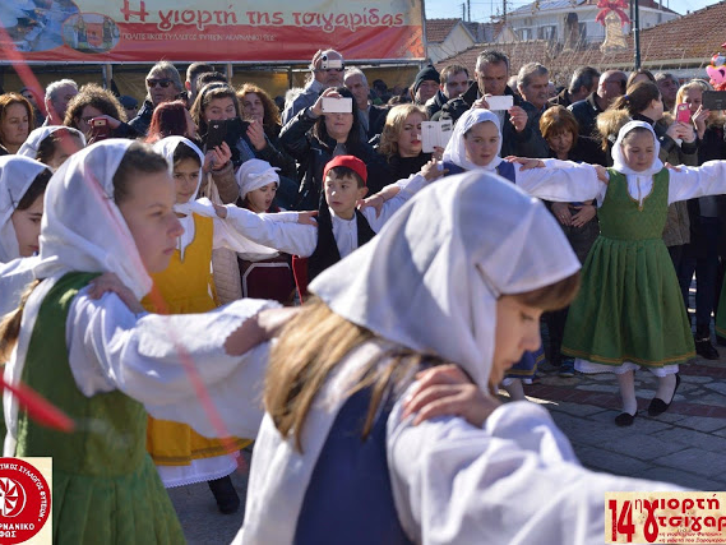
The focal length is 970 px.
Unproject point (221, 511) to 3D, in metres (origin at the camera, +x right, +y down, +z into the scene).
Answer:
(-0.69, 1.16, 4.72)

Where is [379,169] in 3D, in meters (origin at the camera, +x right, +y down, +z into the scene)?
(0.11, -0.70, 6.55)

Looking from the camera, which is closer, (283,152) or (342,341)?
(342,341)

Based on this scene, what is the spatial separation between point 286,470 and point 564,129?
5.97 m

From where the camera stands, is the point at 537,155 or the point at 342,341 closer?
the point at 342,341

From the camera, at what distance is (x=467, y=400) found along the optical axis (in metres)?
1.51

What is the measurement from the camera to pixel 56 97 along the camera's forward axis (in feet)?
24.6

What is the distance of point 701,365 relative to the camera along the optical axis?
7.26 metres

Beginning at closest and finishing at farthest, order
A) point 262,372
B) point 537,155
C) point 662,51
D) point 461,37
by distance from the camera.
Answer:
1. point 262,372
2. point 537,155
3. point 662,51
4. point 461,37

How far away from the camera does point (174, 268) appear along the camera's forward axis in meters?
4.69

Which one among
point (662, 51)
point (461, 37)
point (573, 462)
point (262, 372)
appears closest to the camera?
point (573, 462)

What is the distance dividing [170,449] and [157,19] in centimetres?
1411

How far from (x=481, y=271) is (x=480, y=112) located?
4416mm

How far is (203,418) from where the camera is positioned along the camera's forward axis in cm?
204

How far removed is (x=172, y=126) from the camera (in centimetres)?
587

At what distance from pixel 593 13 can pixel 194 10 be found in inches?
2109

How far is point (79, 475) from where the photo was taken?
2.55 m

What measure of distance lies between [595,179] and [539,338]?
442cm

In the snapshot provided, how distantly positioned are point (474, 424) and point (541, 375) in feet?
18.7

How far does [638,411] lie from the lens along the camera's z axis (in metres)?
6.12

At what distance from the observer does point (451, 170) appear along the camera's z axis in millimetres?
5926

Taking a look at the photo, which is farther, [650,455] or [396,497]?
[650,455]

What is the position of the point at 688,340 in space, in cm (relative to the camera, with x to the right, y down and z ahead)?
(201, 42, 601)
